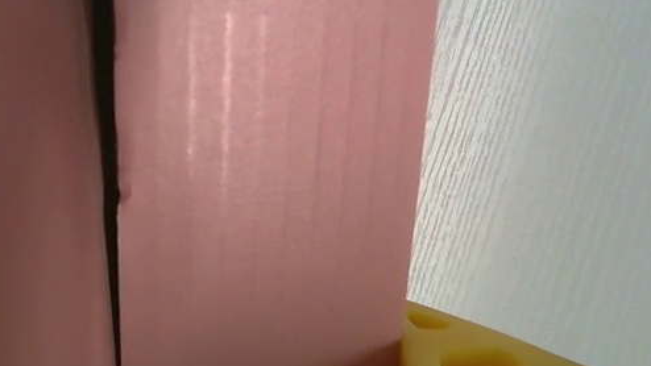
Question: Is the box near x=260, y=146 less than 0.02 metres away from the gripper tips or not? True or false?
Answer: false

